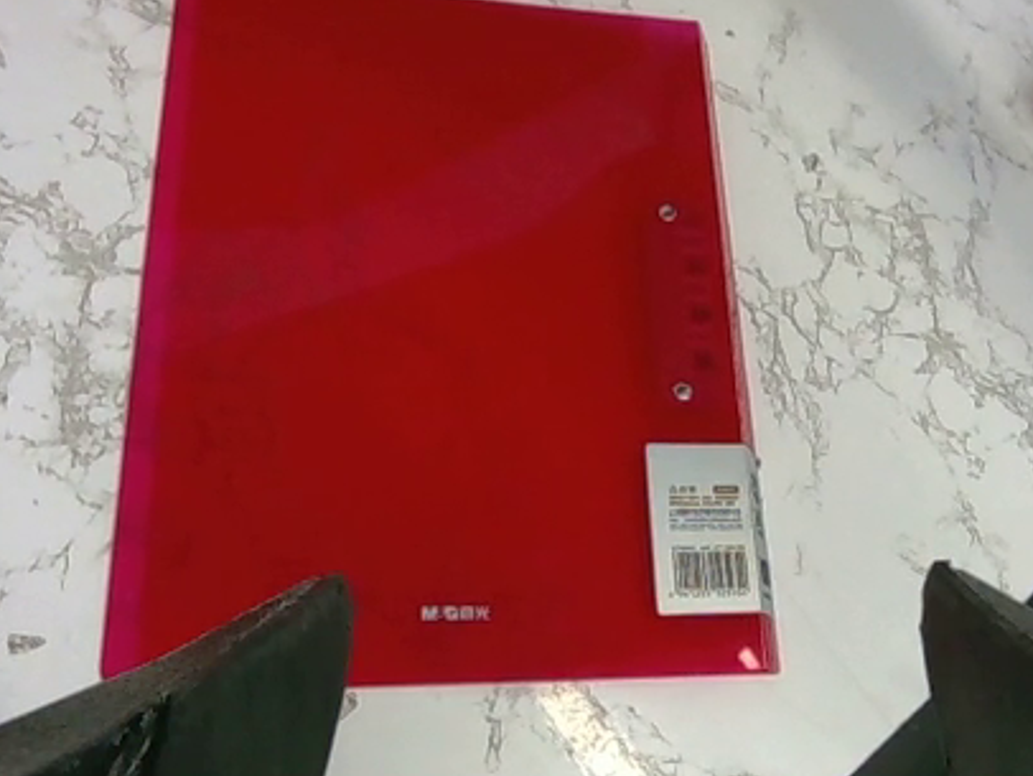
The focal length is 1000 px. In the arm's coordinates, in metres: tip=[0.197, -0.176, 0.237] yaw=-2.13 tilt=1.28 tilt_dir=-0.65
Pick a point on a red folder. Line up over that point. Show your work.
Red folder: pixel (438, 296)
Going straight down, the gripper lands at: (452, 762)
Gap right in the picture ≈ -0.019 m
Gap up in the picture ≈ 0.183 m
Picture right, in the arm's axes = (cos(yaw), sin(yaw)) = (cos(-2.13), sin(-2.13)) = (-0.531, -0.848)
Picture up, in the arm's axes = (-sin(yaw), cos(yaw)) = (0.848, -0.531)
Move = gap right · picture right + gap up · picture up = -0.019 · (-0.531, -0.848) + 0.183 · (0.848, -0.531) = (0.165, -0.081) m
New position = tip + move = (0.197, -0.176) + (0.165, -0.081) = (0.362, -0.257) m
Length of the move = √(0.165² + (-0.081)²) = 0.184 m
Lined up before the move (within 0.02 m)? 0.184 ≥ 0.02, so no
